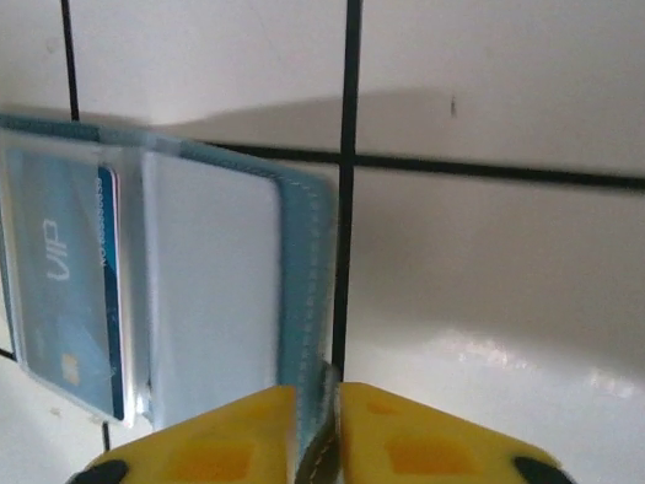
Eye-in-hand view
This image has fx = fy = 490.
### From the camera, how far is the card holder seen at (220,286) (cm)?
14.2 cm

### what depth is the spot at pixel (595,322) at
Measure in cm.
10.5 cm

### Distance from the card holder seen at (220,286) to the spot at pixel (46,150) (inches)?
3.0 in

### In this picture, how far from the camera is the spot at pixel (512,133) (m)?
0.103 m

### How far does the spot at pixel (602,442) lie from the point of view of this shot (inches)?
4.4 in

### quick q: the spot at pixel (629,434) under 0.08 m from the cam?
no

